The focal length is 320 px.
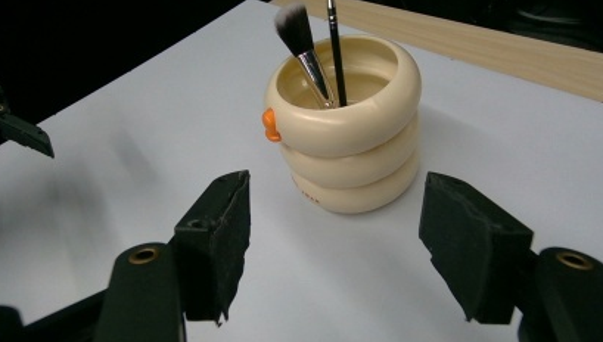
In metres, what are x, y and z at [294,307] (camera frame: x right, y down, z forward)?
(-0.005, 0.091, 0.212)

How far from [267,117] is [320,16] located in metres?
0.38

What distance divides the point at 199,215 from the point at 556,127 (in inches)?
11.25

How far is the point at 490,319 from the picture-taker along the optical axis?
0.239 feet

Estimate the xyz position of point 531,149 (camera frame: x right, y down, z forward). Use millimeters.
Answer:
(175, -16, 239)

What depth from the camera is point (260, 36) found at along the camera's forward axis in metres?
0.47

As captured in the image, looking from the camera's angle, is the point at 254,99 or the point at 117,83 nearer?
the point at 254,99

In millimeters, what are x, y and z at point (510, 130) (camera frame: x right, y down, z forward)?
(170, -33, 256)

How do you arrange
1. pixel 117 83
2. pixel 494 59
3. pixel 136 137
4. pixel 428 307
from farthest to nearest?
pixel 117 83
pixel 136 137
pixel 494 59
pixel 428 307

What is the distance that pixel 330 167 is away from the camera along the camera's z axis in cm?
19.9

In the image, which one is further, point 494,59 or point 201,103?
point 201,103

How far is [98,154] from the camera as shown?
1.279 feet

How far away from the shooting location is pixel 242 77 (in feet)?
1.36

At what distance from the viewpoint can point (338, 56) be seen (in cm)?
18.6

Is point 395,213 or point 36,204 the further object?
point 36,204

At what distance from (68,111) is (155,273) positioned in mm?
547

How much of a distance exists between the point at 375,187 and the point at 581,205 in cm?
13.2

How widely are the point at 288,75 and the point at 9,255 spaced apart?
0.33m

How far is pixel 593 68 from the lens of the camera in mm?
304

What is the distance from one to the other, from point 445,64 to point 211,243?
336 mm

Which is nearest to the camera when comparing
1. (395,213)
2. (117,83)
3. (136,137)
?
(395,213)

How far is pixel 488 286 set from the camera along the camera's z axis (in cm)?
7.1

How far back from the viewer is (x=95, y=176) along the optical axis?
0.36 meters
